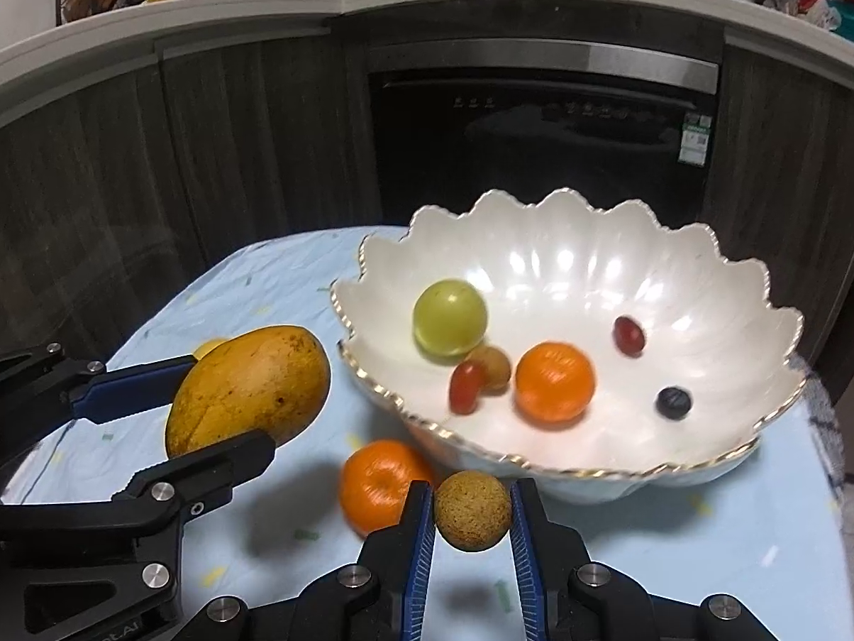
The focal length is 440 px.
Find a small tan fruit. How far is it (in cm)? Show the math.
Pixel: (470, 502)
Endpoints: (472, 470), (472, 551)
Apparent span = 551 - 470 = 81 px
Physical span ~ 2.2 cm
Depth = focal length * physical span / apparent span = 440 * 2.2 / 81 = 12.0 cm
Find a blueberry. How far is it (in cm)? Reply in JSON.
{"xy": [675, 403], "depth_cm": 23.2}
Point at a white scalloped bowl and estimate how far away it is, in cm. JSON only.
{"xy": [557, 268], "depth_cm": 34.8}
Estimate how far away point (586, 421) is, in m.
0.240
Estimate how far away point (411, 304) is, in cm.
29.9
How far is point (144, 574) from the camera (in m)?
0.072
